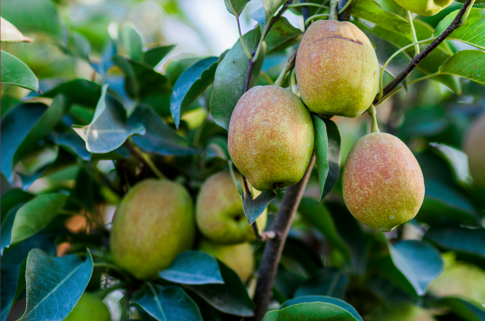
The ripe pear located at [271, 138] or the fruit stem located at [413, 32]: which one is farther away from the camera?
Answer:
fruit stem
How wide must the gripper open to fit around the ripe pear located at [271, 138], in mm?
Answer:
58
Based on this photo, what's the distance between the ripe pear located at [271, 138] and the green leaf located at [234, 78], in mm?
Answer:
84
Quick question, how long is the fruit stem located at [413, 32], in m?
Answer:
0.034
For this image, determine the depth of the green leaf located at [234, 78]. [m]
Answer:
0.388
